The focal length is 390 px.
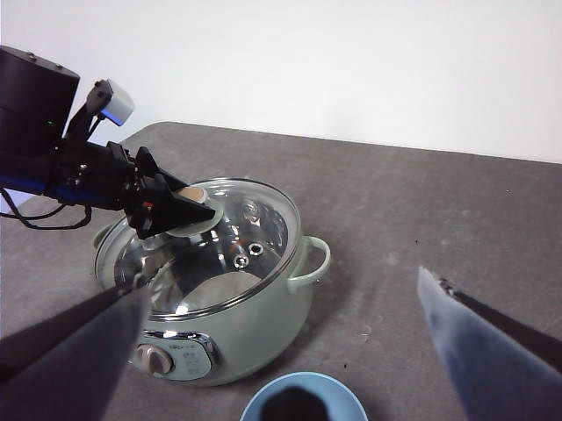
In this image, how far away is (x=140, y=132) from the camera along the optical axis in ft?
3.546

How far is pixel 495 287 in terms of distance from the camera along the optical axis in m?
0.520

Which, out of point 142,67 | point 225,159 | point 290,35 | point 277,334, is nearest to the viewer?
point 277,334

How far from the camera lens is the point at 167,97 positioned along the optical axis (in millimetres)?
1037

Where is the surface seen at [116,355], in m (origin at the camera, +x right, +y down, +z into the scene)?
(-0.046, 0.040, 0.107)

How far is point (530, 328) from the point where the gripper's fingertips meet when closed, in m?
0.070

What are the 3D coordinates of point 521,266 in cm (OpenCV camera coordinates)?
(31.7, 7.8, 54.2)

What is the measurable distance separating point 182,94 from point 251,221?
0.603 metres

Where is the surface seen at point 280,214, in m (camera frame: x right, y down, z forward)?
(-0.009, 0.006, 0.491)

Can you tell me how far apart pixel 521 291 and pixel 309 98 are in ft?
1.838

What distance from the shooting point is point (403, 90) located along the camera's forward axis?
76.8 centimetres

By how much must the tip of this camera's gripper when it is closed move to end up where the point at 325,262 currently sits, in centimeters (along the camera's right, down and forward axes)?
(4.0, 3.2, 29.1)

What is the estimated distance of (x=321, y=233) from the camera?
2.127 ft

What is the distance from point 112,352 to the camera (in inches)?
4.14

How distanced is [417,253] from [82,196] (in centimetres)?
44.8

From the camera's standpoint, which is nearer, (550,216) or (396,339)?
(396,339)

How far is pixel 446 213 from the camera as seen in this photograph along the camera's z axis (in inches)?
25.48

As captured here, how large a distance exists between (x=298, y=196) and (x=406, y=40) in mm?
338

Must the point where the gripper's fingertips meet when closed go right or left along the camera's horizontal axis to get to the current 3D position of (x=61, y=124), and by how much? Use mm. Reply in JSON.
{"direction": "left", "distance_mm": 187}

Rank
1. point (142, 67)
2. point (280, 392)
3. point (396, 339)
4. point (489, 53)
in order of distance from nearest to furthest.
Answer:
point (280, 392)
point (396, 339)
point (489, 53)
point (142, 67)

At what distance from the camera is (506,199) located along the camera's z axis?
656 millimetres

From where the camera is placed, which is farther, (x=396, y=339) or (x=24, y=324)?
(x=24, y=324)

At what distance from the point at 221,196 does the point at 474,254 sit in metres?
0.369

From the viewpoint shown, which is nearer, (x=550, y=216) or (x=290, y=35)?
(x=550, y=216)

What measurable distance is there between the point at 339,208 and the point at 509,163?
1.093 ft

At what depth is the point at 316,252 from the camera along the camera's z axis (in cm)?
58.1

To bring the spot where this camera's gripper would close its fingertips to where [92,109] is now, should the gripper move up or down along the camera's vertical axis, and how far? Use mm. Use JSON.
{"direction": "up", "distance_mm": 114}
